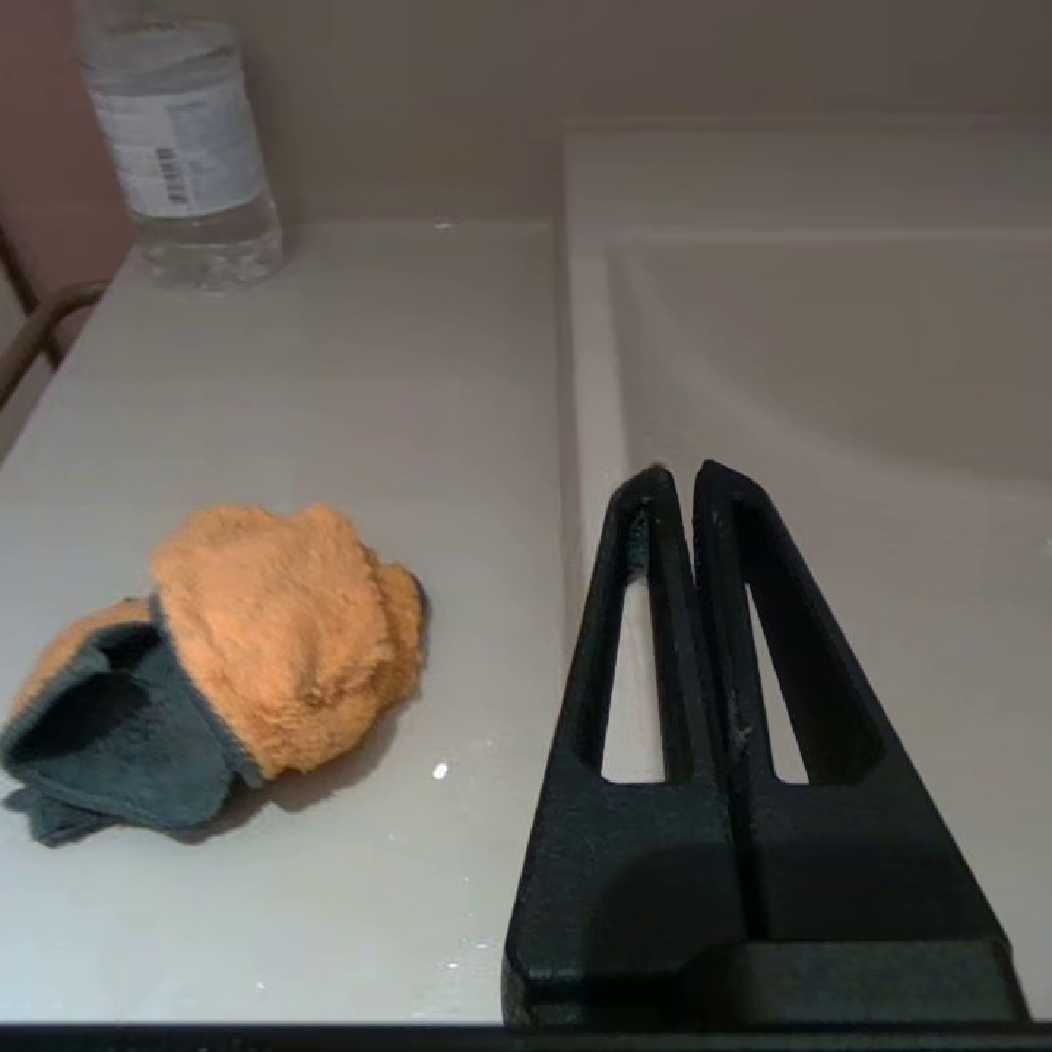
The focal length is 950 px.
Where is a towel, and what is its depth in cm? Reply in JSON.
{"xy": [206, 688], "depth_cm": 23.7}
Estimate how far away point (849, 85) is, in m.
0.47
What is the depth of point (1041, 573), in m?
0.41
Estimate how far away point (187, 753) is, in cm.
24.9
